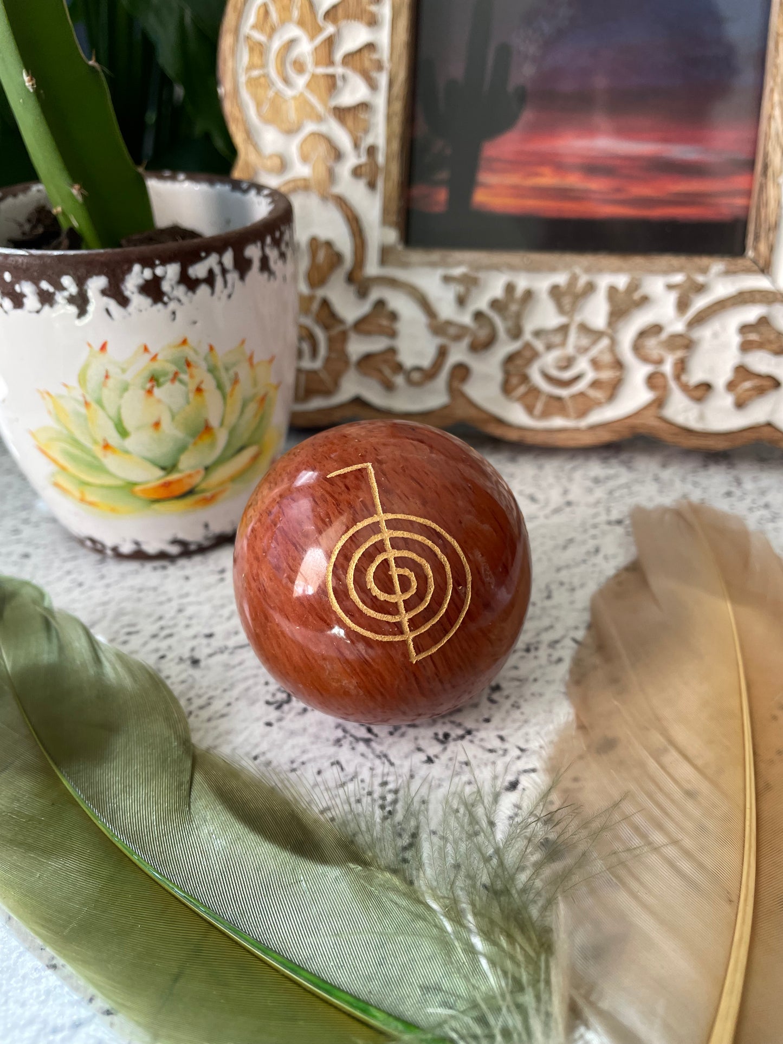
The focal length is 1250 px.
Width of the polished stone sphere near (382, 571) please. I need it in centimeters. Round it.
6
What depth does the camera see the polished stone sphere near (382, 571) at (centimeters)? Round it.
22
